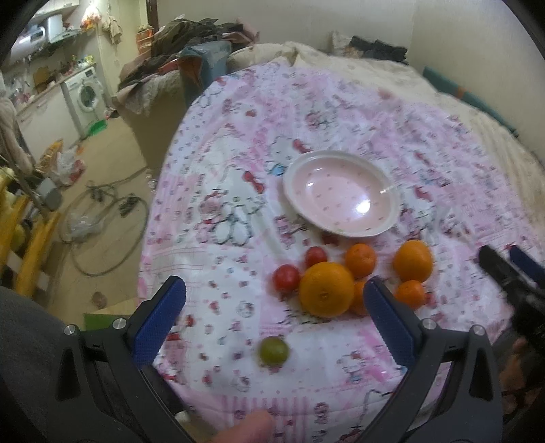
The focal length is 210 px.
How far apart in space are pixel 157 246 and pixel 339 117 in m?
0.524

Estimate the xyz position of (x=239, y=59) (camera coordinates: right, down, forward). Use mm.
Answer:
(-138, -640, 661)

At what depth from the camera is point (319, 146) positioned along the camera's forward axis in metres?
0.416

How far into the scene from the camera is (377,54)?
1024 mm

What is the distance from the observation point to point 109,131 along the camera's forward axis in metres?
1.573

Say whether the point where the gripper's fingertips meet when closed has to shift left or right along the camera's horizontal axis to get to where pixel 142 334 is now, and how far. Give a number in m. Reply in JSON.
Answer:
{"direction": "left", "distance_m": 0.049}

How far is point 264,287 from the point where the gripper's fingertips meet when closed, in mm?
110

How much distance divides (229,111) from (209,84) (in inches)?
3.86

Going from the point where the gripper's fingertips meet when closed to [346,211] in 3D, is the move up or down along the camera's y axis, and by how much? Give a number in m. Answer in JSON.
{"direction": "up", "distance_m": 0.047}

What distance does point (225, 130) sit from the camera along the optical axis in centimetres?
39.8

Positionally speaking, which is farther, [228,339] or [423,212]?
[423,212]

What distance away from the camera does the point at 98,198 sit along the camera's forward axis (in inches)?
37.65

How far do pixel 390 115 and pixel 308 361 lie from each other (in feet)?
2.234

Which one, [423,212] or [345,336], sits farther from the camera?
[423,212]

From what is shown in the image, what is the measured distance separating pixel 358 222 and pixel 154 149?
86.8cm

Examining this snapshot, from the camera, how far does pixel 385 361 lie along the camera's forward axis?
0.168m

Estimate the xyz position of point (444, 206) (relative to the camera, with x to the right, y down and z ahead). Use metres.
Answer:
(0.350, -0.025, 0.326)

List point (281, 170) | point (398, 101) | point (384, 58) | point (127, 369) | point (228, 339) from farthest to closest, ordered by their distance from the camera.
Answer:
point (384, 58) > point (398, 101) > point (281, 170) > point (228, 339) > point (127, 369)

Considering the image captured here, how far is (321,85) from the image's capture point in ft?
1.960

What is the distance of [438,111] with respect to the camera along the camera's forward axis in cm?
67.0

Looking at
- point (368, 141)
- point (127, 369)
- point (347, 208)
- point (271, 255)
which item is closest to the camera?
point (127, 369)

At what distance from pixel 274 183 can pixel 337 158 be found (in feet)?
0.461

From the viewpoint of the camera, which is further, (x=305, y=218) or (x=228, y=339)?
(x=305, y=218)

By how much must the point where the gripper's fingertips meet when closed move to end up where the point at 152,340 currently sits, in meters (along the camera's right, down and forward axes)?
(-0.049, 0.015, -0.066)

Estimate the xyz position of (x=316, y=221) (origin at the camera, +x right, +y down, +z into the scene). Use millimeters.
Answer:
(59, 3, 280)

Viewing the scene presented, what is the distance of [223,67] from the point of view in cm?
57.1

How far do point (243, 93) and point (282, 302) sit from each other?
1.634 feet
